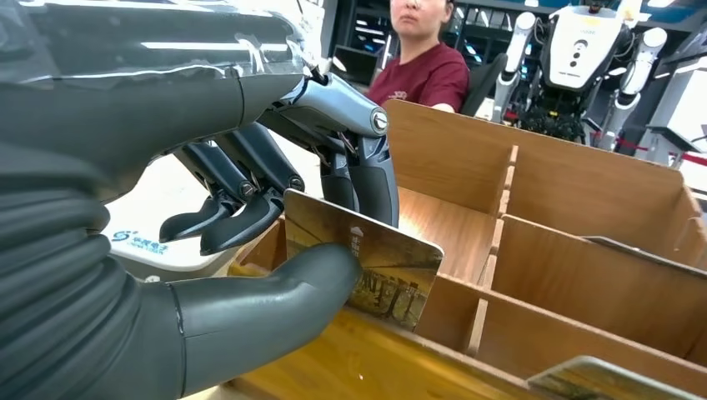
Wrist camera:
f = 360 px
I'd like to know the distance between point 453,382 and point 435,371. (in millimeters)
around 7 mm
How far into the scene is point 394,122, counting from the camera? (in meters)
around 0.264 m
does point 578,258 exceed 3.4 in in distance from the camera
yes
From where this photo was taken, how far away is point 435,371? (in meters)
around 0.119 m
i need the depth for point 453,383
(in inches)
around 4.6 in
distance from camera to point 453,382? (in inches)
around 4.6 in
